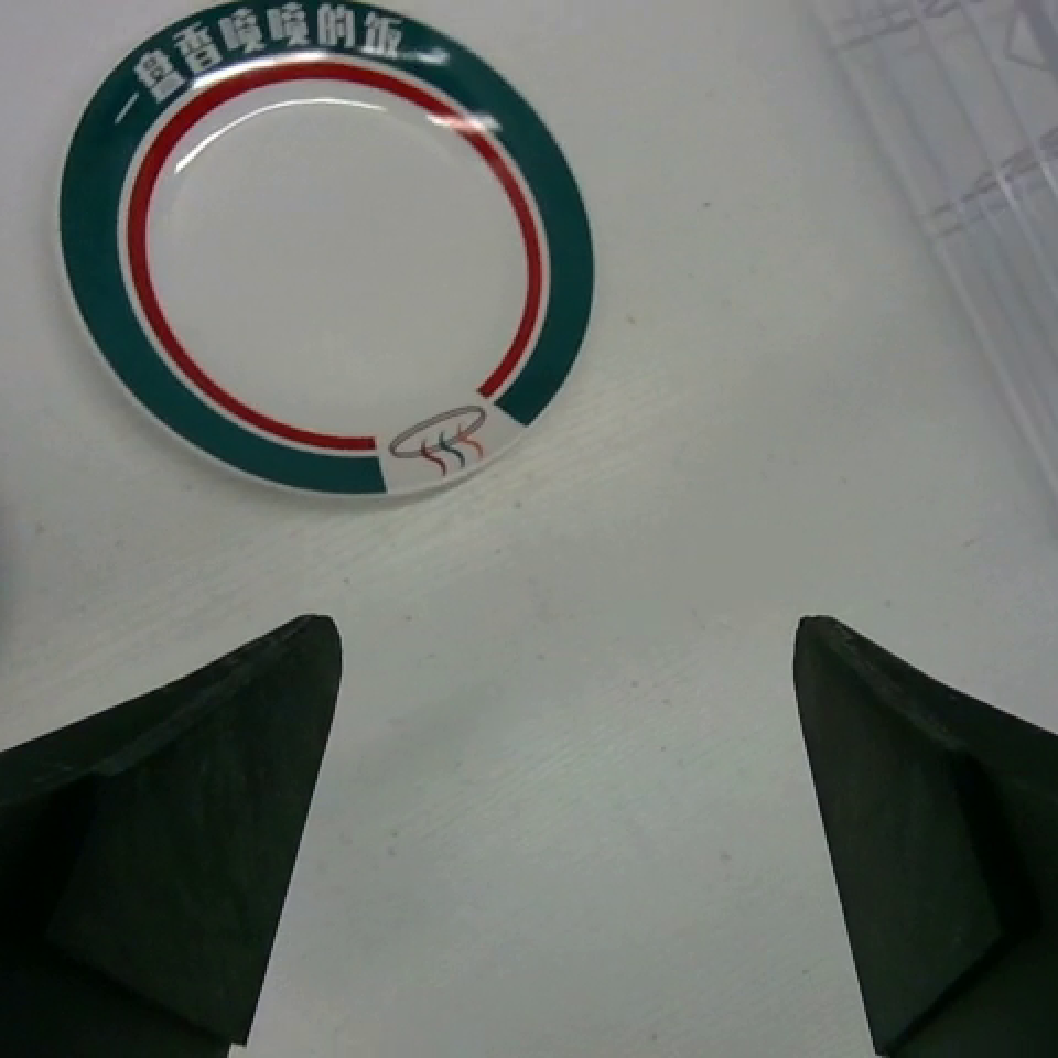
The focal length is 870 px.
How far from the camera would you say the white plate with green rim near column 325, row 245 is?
340 millimetres.

